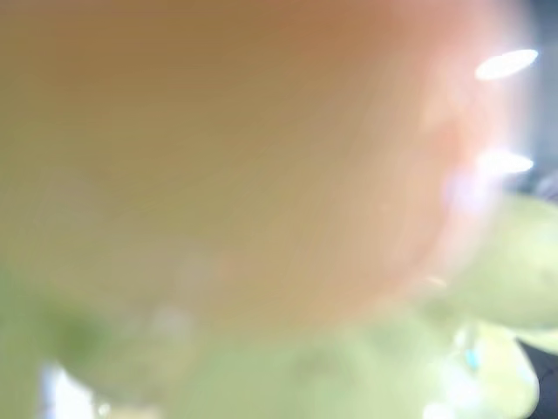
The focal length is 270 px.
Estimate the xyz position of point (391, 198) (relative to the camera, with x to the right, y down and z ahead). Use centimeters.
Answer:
(5.1, -1.2, 13.1)

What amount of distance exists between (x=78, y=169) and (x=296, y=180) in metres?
0.082

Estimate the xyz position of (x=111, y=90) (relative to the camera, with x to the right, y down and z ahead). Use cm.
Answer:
(-6.0, -4.6, 9.5)

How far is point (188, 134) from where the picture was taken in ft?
0.341

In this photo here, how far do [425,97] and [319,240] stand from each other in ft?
0.292

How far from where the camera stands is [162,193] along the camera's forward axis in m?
0.107

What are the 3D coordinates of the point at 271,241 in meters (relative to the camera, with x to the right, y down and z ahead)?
(-0.006, 0.007, 0.116)

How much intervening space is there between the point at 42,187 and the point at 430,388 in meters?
0.174

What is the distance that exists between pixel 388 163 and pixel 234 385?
114 millimetres

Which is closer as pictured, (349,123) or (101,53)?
(101,53)

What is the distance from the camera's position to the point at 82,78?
9.2cm

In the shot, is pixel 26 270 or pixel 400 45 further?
pixel 400 45

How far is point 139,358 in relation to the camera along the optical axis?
0.331 feet

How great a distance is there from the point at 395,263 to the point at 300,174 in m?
0.066

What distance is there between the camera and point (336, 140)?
0.117 meters

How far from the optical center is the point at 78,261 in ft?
0.338

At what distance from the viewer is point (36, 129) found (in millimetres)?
93

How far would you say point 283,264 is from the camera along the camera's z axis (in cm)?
11.7

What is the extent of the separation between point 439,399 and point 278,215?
4.29 inches

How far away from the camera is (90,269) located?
10.4cm
